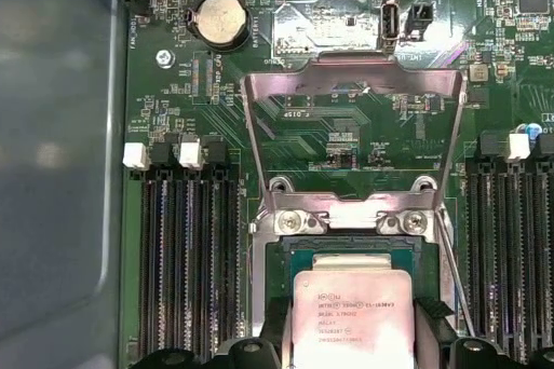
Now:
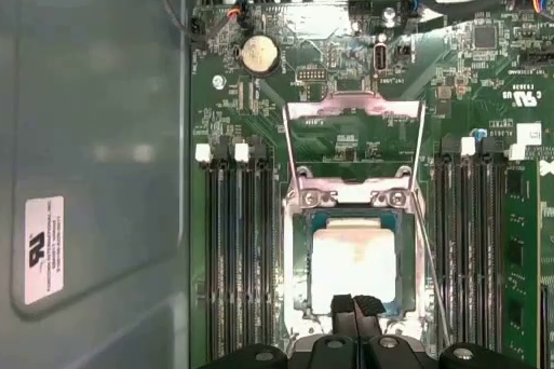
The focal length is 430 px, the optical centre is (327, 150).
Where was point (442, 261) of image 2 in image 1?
[479, 313]
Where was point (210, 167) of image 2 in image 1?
[147, 177]
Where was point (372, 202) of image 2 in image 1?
[378, 227]
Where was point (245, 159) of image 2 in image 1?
[195, 164]
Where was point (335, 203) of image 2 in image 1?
[325, 228]
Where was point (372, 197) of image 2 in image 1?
[378, 221]
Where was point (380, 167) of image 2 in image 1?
[390, 178]
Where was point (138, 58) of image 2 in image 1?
[20, 5]
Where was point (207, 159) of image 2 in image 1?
[140, 163]
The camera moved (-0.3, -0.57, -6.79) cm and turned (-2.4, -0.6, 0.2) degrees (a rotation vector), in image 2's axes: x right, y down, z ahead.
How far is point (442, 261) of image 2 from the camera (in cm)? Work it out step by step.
Same point in image 1: (479, 313)
Lens distortion: small
Corrected for the turn = (479, 313) rotated by (2.4, 0.6, -0.2) degrees = (482, 293)
Parallax in x = 482 - 442 = 40 px
Pixels from centre = 482 - 327 = 155 px
Depth = (focal length * move right - pixels from centre * move ahead) / parallax = (430 * (-0.3) - 155 * (-6.79)) / 40 = (-129 - (-1052.45)) / 40 = 923.45 / 40 = 23.1 cm
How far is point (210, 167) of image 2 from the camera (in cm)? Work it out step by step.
Same point in image 1: (147, 177)
Lens distortion: small
Corrected for the turn = (147, 177) rotated by (2.4, 0.6, -0.2) degrees = (153, 159)
Parallax in x = 153 - 210 = -57 px
Pixels from centre = 153 - 327 = -174 px
Depth = (focal length * move right - pixels from centre * move ahead) / parallax = (430 * (-0.3) - (-174) * (-6.79)) / (-57) = (-129 - 1181.46) / (-57) = -1310.46 / (-57) = 23.0 cm
